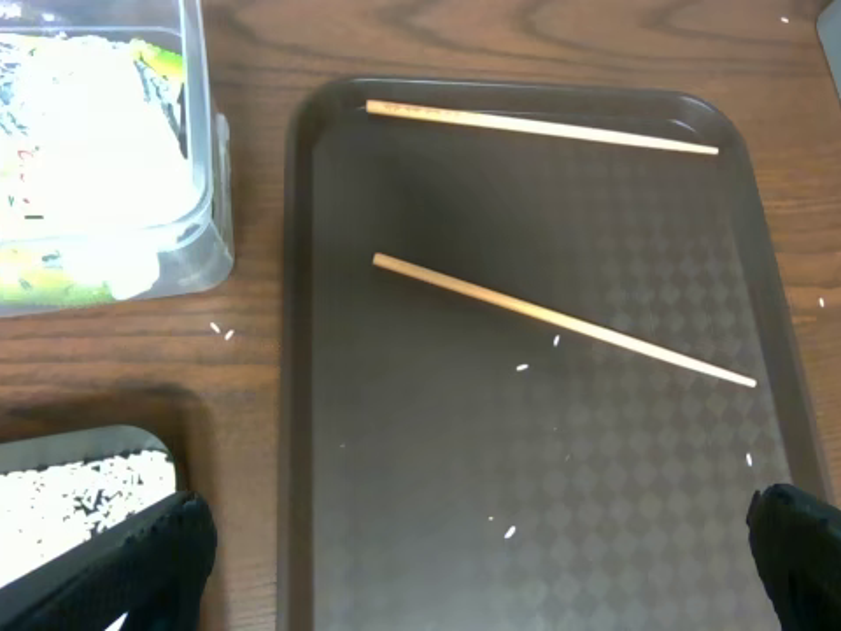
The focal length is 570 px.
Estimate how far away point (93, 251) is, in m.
0.231
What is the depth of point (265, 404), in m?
0.298
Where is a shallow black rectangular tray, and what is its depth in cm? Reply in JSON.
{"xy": [517, 498], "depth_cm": 30.5}
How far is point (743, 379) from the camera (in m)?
0.351
